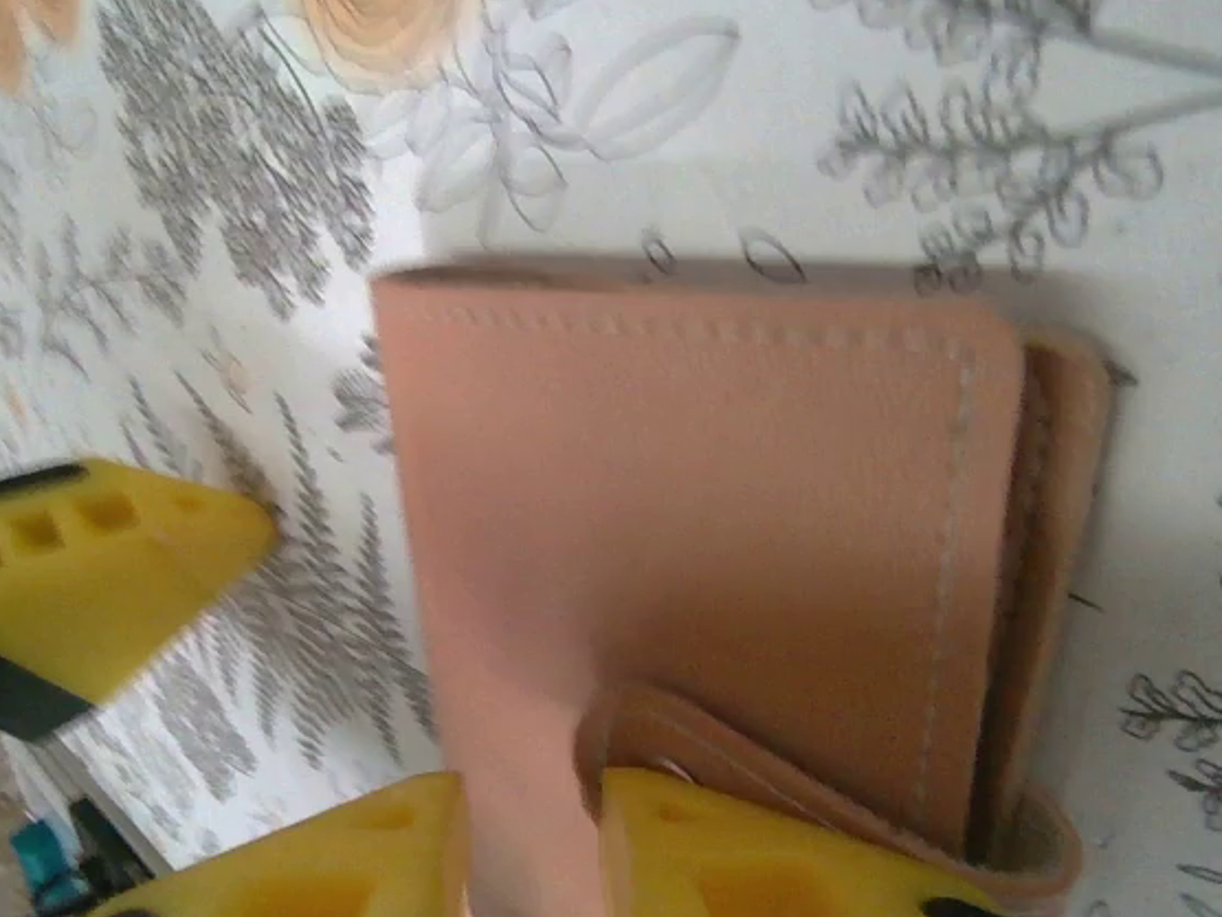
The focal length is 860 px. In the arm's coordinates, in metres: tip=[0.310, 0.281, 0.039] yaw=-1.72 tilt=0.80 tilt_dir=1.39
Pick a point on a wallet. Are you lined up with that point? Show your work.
Wallet: at (746, 544)
Where the gripper would land if lowered vertically: (577, 779)
Offset right in the picture: about 0.016 m
Offset up in the picture: about 0.035 m
Picture right, in the arm's axes = (cos(yaw), sin(yaw)) = (cos(-1.72), sin(-1.72)) = (-0.149, -0.989)
Picture up, in the arm's axes = (-sin(yaw), cos(yaw)) = (0.989, -0.149)
Move = offset right * picture right + offset up * picture up = 0.016 * (-0.149, -0.989) + 0.035 * (0.989, -0.149) = (0.032, -0.021) m
New position = tip + move = (0.310, 0.281) + (0.032, -0.021) = (0.342, 0.260) m
Distance to move = sqrt(0.032^2 + (-0.021)^2) = 0.038 m
Lined up (within 0.02 m)? 0.038 >= 0.02, so no
